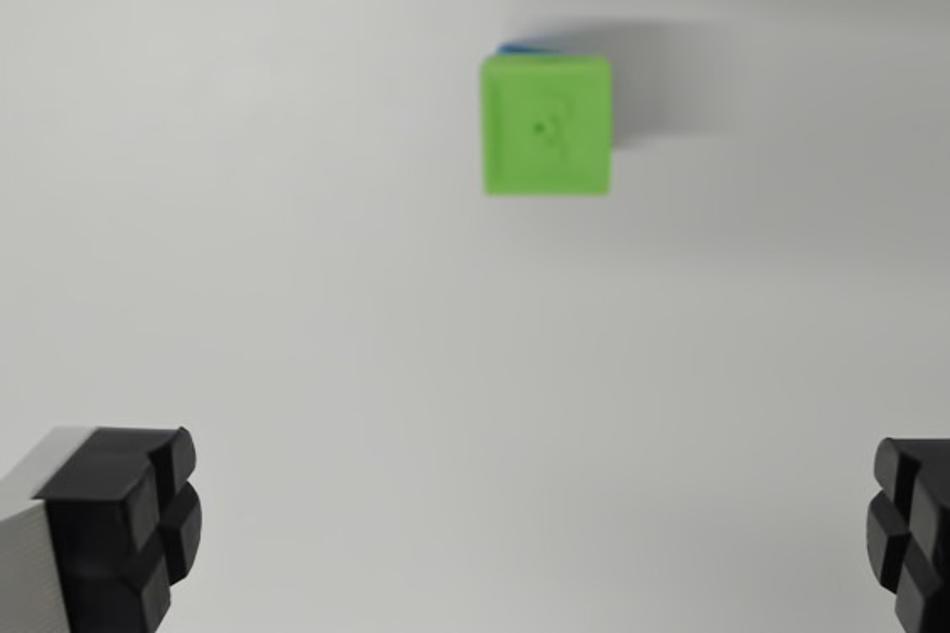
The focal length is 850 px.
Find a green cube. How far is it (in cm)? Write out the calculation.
Location: (544, 101)
Endpoints: (484, 124), (610, 124)
Size in the image = 610 - 484 = 126 px
True size: about 5.3 cm
Depth = focal length * true size / size in the image = 850 * 5.3 / 126 = 35.8 cm
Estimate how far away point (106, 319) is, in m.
0.50
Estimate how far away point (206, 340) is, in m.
0.50
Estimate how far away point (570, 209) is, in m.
0.48
